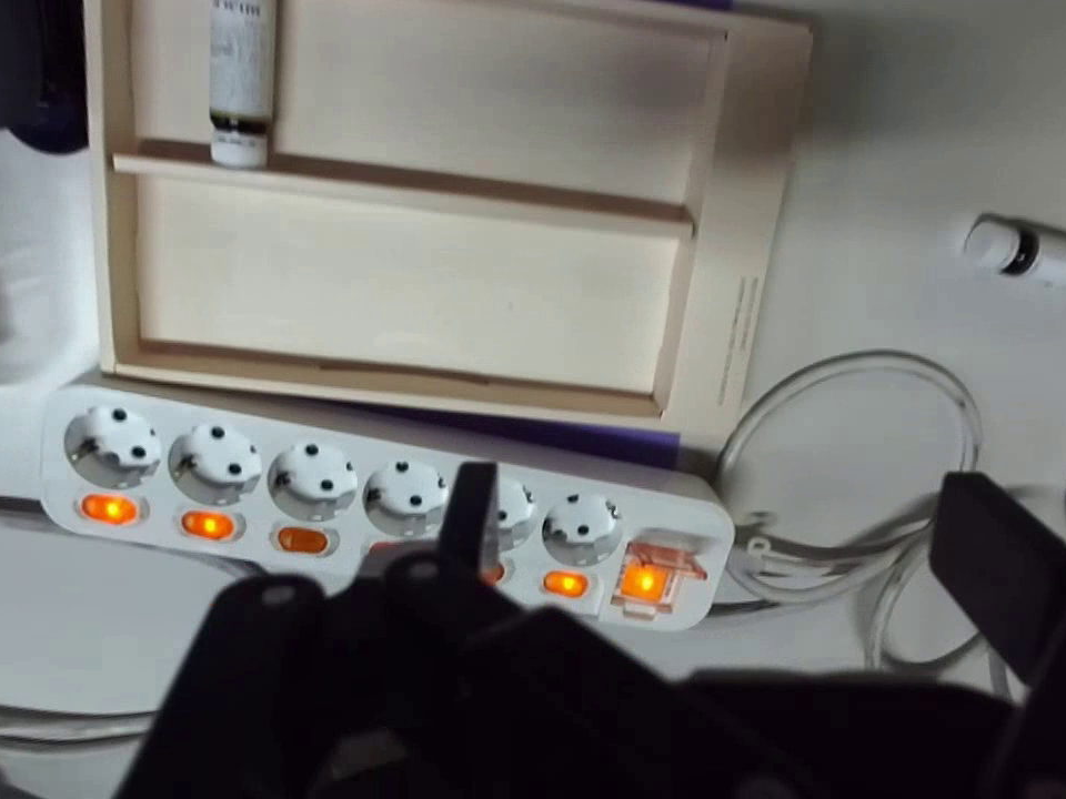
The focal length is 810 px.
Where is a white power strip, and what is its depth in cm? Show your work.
Location: (284, 484)
Edge pixels: (43, 444), (722, 572)
Size in pixels = √((722 − 43)² + (572 − 444)²) = 691 px
Actual size ≈ 31.3 cm
Depth = focal length × actual size ÷ size in pixels = 810 × 31.3 ÷ 691 = 36.7 cm
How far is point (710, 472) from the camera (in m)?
0.43
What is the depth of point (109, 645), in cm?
42.0
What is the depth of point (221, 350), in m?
0.38
